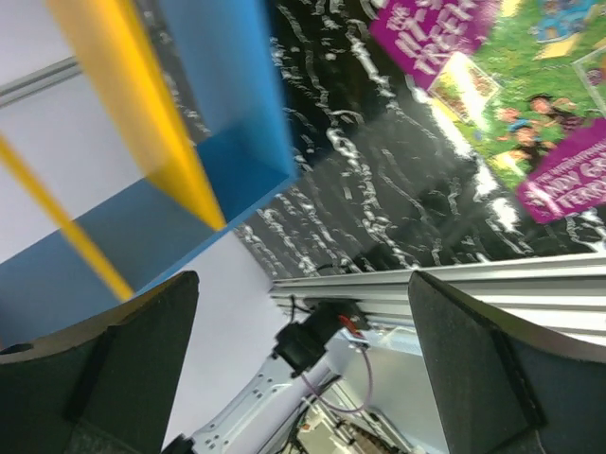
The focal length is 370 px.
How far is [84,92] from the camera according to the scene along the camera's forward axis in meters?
0.871

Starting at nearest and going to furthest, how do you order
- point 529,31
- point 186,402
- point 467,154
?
point 529,31 → point 467,154 → point 186,402

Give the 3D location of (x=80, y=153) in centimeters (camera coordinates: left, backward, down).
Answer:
(52.4, -84.9, -17.9)

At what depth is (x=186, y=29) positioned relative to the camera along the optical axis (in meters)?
0.484

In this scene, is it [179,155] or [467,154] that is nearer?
[467,154]

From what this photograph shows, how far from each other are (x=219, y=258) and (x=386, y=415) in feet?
1.941

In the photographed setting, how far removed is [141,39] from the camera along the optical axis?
302 millimetres

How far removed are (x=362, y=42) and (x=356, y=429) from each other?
60.31 inches

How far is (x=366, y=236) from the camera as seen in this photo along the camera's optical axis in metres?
0.503

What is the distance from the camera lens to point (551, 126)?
230mm

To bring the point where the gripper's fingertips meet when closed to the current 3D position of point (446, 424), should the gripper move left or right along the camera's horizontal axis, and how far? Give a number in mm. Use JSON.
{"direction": "right", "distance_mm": 44}

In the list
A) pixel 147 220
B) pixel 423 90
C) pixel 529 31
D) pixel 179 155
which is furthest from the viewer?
pixel 147 220

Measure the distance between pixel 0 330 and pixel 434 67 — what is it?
508 mm

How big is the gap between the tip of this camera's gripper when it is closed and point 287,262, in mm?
625

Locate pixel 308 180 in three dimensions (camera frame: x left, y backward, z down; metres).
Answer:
(-0.002, -0.520, -0.071)

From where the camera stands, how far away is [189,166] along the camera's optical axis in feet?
1.286

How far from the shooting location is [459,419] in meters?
0.101

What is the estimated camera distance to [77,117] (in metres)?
0.857

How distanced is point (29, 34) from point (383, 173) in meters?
0.784

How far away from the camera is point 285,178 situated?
519 millimetres

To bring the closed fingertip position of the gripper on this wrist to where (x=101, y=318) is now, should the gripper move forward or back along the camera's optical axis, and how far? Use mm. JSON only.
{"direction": "back", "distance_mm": 53}

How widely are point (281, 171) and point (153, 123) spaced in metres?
0.194

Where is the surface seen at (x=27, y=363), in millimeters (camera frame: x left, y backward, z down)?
(46, -60, 22)

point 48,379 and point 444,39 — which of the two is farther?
point 444,39

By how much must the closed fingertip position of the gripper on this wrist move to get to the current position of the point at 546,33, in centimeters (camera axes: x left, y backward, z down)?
(-13.3, -5.1, -12.7)

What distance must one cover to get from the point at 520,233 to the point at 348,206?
8.41 inches

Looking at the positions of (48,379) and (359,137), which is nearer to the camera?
(48,379)
